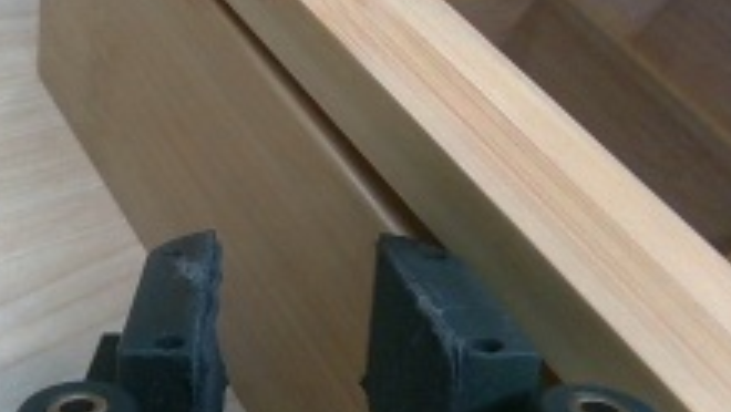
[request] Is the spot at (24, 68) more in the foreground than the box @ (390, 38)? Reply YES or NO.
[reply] NO
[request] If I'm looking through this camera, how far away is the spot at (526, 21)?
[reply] Its depth is about 17.6 cm.
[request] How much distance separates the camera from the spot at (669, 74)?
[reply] Approximately 22.6 cm.
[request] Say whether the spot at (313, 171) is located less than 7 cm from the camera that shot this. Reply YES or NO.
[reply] NO
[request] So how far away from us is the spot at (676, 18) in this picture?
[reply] 22.3 cm from the camera.
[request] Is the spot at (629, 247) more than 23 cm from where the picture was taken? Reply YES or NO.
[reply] NO
